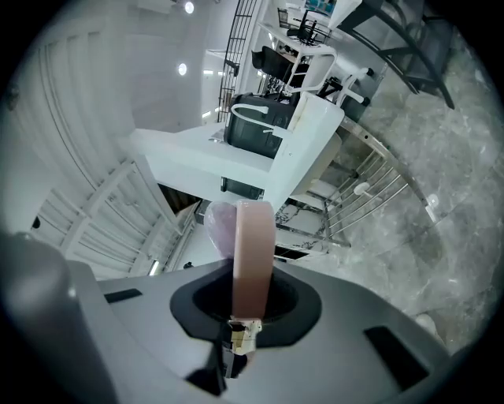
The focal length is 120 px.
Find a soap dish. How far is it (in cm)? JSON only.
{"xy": [252, 252], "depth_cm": 7.7}
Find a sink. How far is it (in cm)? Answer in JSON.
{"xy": [256, 134], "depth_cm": 107.6}
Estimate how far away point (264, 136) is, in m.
1.075
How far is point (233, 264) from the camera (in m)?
0.087
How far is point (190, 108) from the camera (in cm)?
434.8
